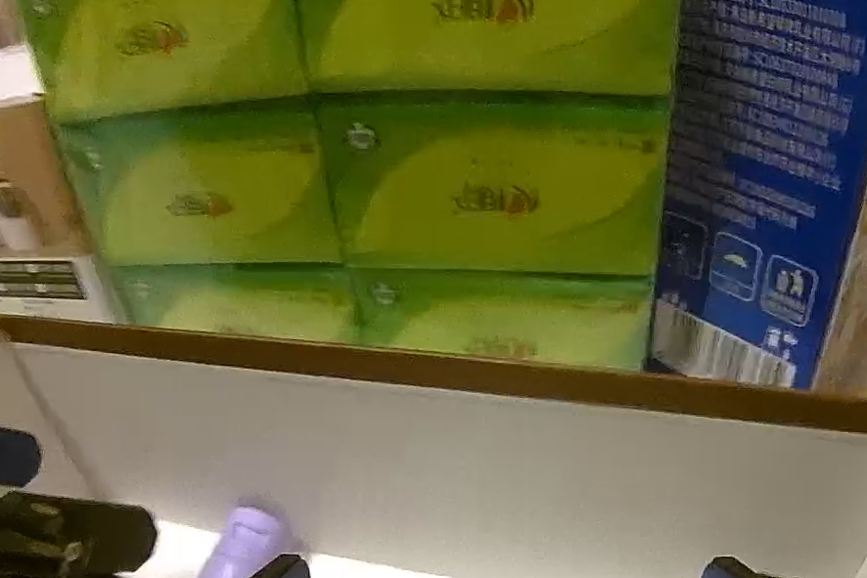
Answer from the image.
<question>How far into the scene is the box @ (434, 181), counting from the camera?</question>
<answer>about 275 mm</answer>
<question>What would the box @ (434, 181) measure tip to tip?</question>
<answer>about 130 mm</answer>
